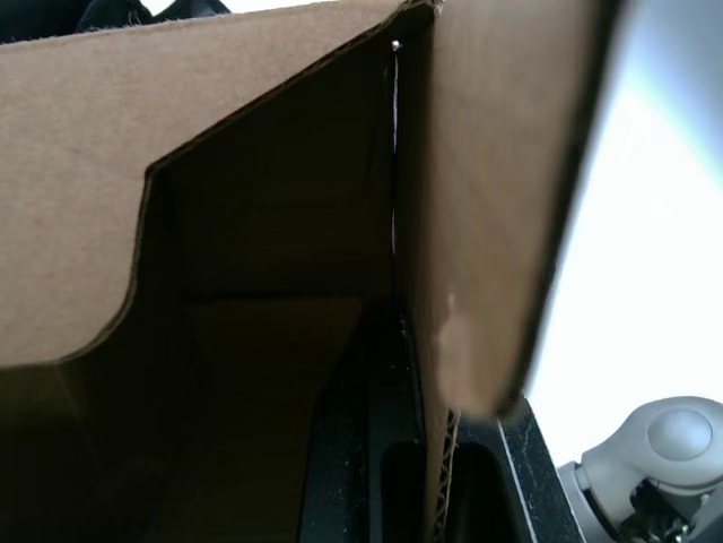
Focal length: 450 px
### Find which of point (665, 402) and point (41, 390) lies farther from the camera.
Point (665, 402)

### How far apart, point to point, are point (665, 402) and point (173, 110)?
0.369 m

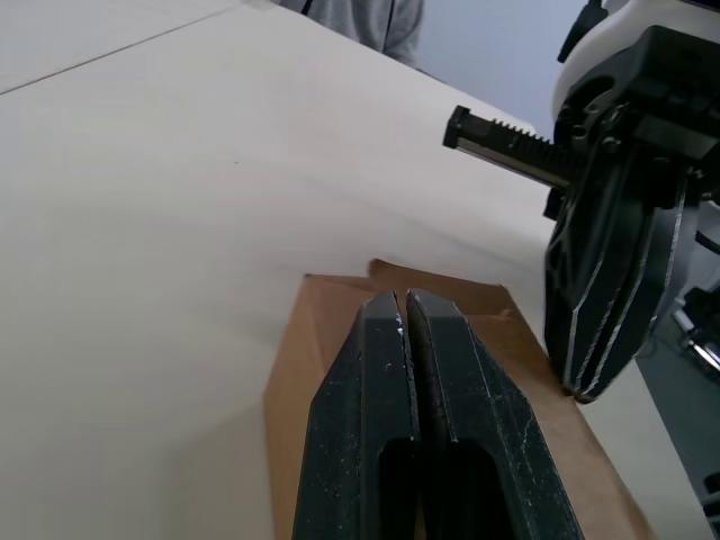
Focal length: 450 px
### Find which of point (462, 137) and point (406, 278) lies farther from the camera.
Point (462, 137)

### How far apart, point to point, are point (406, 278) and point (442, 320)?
0.044 m

